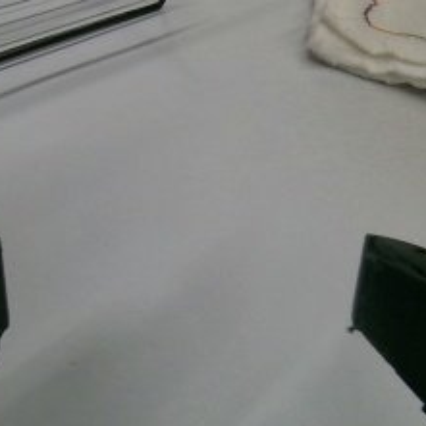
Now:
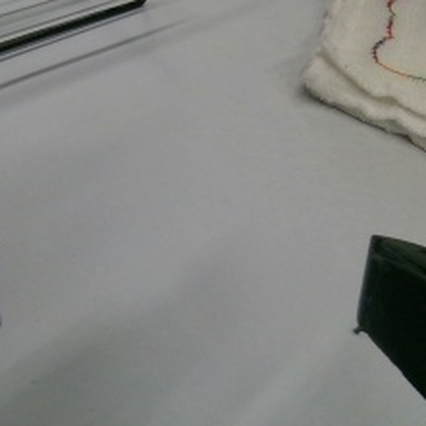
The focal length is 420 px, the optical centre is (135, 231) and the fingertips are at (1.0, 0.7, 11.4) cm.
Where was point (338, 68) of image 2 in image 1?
[339, 32]
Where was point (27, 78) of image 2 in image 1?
[51, 77]
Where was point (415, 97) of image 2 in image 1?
[409, 49]
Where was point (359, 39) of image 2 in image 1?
[351, 6]
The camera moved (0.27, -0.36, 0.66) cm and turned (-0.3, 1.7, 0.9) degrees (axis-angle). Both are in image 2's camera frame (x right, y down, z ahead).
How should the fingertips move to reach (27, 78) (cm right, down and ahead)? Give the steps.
Match in image 1: (51, 77)
Lens distortion: small
Corrected for the turn = (51, 77) rotated by (0.3, -1.7, -0.9) degrees = (35, 75)
Parallax in x = 35 − 27 = 8 px, too small to triangulate
Depth ≈ 21.0 cm
Right of the camera = (x − centre x) × depth ÷ focal length = (27 − 135) × 21.0 ÷ 420 = -5.4 cm
Down from the camera = (y − centre y) × depth ÷ focal length = (78 − 231) × 21.0 ÷ 420 = -7.7 cm
From the fingertips = (right, down, depth) − fingertips = (-5.4, -7.7, 21.0) − (1.0, 0.7, 11.4) = (-6.4, -8.4, 9.6) cm
Between the fingers? no
